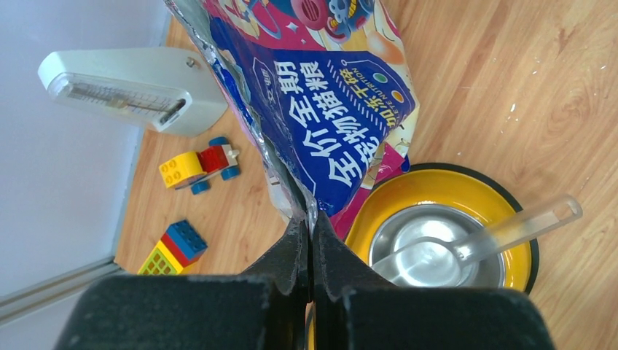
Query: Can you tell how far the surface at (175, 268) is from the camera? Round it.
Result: Roughly 20 in.
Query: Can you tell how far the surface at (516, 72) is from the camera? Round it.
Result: Roughly 13 in.
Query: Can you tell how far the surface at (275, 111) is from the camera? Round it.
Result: Roughly 6 in.
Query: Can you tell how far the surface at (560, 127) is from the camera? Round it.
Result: Roughly 12 in.
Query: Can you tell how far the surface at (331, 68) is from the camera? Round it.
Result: Roughly 8 in.
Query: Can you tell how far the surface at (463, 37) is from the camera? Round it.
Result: Roughly 13 in.
